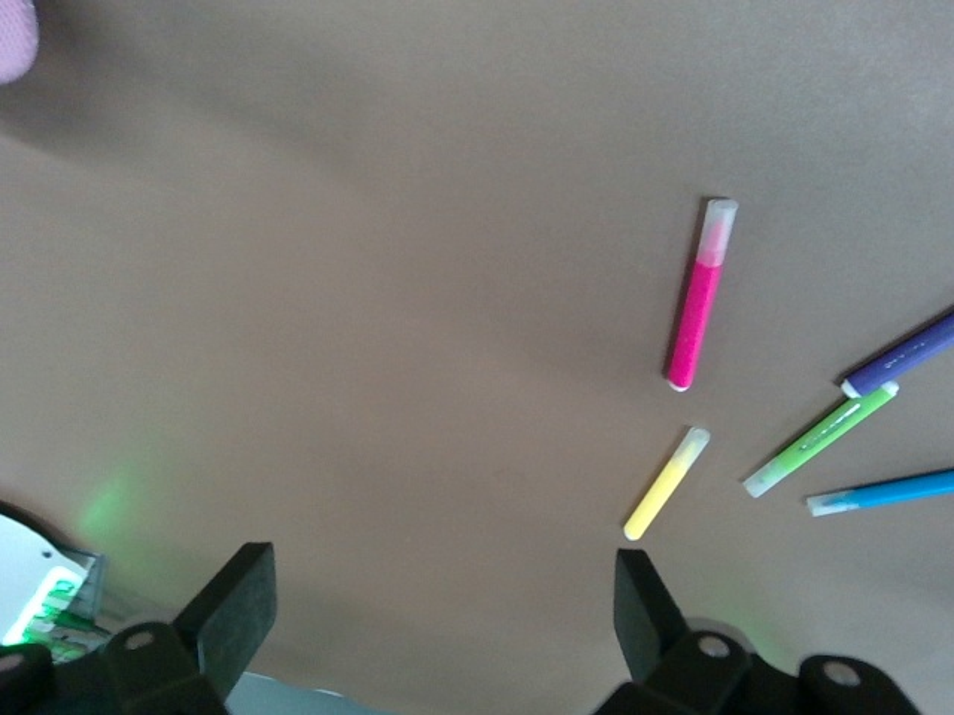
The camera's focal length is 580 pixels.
Q1. Which half of the frame is the better place to drop a tool that must not touch the blue marker seen at (889, 492), left or right?
A1. left

Q2. Sweeping a vertical line from the image's left edge toward its right, would it reach the blue marker seen at (889, 492) before the pink marker seen at (698, 298)?
A2. no

Q3. Ranked by vertical place in the image, with rank 1 nearest the top edge, which of the pink marker seen at (698, 298) or the blue marker seen at (889, 492) has the lower-numbered rank?
A3. the pink marker

